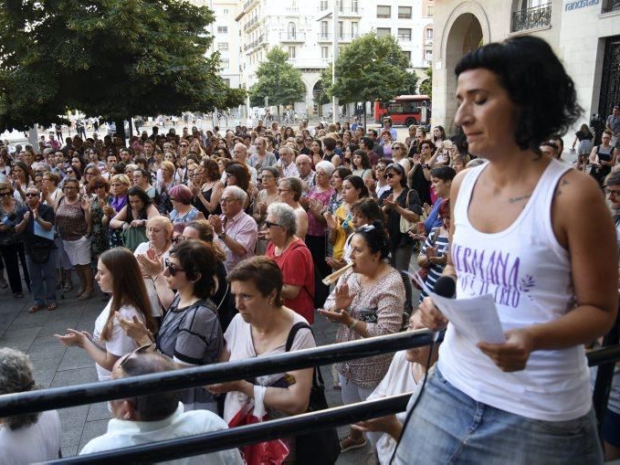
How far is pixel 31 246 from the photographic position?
291 inches

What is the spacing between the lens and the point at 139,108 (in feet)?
60.0

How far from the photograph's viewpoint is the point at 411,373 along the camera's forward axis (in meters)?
2.91

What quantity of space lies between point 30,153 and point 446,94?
18729 millimetres

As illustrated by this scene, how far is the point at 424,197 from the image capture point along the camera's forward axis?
9083 mm

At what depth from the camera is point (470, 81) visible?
1553 mm

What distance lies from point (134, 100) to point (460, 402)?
18147mm

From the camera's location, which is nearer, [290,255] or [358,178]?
[290,255]

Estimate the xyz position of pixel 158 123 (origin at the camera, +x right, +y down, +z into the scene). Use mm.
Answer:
(-17395, -12467, 60238)

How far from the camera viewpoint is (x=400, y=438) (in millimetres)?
1732

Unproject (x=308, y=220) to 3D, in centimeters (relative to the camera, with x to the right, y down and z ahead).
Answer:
(-2, -15, 662)

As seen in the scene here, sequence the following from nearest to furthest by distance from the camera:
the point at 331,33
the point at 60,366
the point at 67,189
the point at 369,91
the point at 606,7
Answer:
the point at 60,366, the point at 67,189, the point at 606,7, the point at 369,91, the point at 331,33

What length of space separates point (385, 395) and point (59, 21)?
709 inches

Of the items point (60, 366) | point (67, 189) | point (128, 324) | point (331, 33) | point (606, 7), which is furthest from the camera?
point (331, 33)

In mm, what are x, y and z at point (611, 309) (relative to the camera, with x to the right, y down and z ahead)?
(807, 206, 1438)

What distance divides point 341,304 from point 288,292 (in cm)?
89

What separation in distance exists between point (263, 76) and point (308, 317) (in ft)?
185

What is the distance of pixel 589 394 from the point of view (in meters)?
1.52

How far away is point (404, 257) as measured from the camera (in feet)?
22.0

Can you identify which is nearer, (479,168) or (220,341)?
(479,168)

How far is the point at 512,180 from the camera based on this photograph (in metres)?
1.55

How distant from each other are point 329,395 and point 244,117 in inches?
2725
